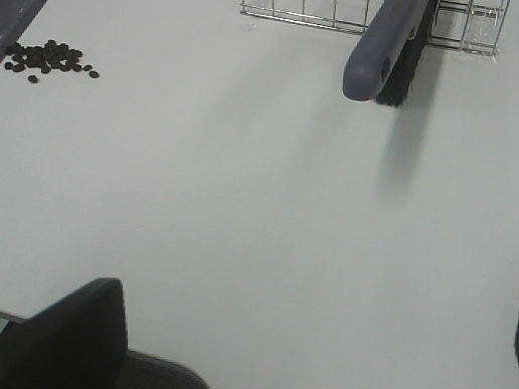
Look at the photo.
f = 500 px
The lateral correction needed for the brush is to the right.
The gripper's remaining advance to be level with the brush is 291mm.
